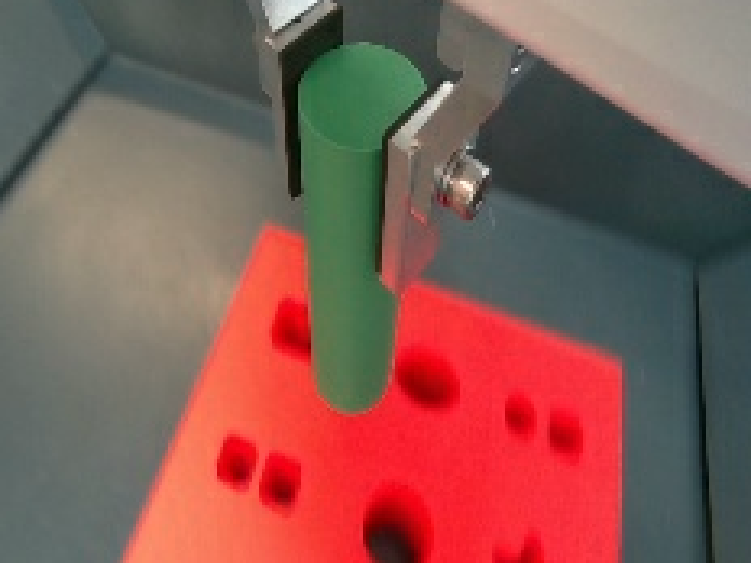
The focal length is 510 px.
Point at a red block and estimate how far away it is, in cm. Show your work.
Position in the image: (445, 558)
Edges: (160, 480), (619, 480)
Apparent size = 619 - 160 = 459 px
True size ≈ 24.1 cm
Depth = focal length * true size / apparent size = 510 * 24.1 / 459 = 26.8 cm
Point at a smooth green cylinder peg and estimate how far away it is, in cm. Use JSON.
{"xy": [351, 98], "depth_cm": 12.1}
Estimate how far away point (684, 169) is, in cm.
35.0
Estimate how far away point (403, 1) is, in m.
0.348
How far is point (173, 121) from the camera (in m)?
0.445
